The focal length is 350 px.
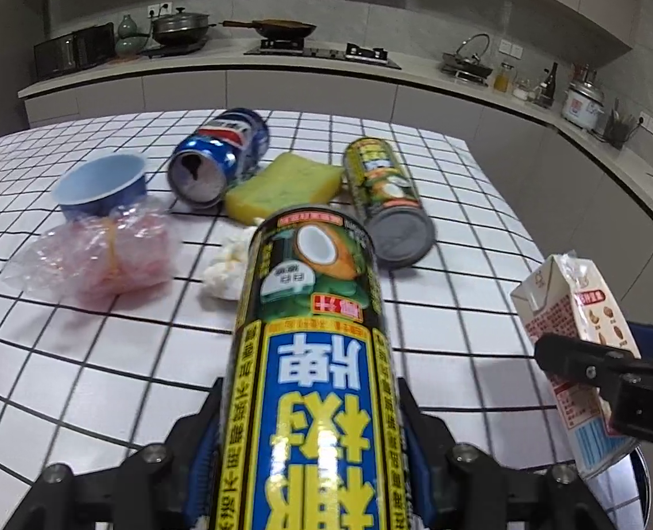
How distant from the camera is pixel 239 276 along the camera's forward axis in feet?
0.651

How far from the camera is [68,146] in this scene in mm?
399

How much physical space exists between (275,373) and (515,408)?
165 millimetres

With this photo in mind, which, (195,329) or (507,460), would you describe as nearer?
(507,460)

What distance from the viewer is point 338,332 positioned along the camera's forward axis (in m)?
0.089

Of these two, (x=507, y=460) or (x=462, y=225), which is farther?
(x=462, y=225)

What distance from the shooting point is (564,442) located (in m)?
0.156

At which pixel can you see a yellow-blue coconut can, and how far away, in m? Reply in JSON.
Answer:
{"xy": [311, 421], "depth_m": 0.072}

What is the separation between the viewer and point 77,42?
4.256ft

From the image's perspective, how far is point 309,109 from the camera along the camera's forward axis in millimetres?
1526

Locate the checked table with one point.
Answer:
(2, 363)

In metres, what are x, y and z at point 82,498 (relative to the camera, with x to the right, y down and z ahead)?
(-0.057, 0.054, 0.054)

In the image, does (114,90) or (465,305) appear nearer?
(465,305)

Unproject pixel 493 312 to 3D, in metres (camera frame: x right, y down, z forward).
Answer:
(0.121, 0.032, 0.232)

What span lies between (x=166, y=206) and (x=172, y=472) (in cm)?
26.5

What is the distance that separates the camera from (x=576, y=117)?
1480mm

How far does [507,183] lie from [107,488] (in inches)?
79.90

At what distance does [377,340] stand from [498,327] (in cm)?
16.6

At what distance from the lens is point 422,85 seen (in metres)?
1.441
